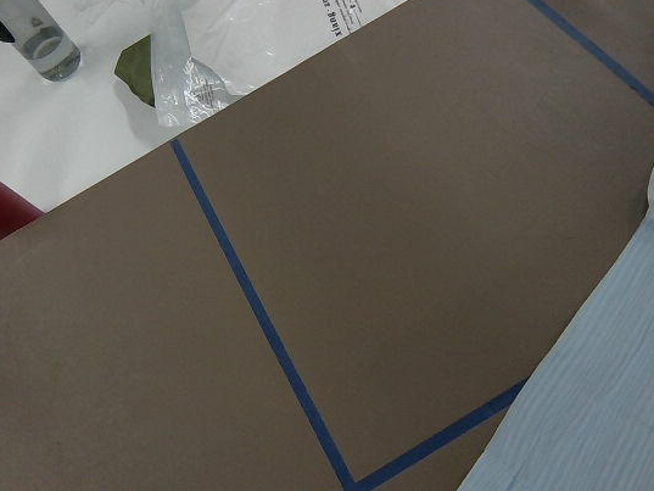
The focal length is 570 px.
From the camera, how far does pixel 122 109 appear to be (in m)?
0.79

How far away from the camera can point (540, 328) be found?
0.45 metres

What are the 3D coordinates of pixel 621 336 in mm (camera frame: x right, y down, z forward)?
(223, 69, 435)

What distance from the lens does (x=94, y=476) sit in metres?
0.47

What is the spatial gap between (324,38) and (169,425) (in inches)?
20.82

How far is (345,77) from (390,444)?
1.204ft

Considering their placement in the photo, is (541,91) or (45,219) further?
(45,219)

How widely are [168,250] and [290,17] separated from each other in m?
0.41

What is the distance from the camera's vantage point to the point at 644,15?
0.55 meters

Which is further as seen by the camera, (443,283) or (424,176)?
(424,176)

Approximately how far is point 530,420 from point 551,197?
18.9 cm

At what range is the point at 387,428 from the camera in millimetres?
443

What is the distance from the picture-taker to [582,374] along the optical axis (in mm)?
429

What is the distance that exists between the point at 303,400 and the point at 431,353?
11.1 cm

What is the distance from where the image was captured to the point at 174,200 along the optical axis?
1.887ft

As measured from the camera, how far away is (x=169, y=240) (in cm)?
55.6

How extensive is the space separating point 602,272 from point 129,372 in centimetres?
41.1

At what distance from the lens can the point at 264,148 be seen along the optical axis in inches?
22.82

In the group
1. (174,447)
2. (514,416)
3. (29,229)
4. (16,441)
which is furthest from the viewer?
(29,229)

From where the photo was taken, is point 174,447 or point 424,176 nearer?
point 174,447

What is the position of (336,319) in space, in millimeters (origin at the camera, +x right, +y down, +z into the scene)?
(8, 64, 488)

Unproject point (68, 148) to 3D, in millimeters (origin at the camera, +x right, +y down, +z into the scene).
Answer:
(-359, -136, 778)

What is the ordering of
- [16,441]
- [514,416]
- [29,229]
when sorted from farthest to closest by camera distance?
1. [29,229]
2. [16,441]
3. [514,416]
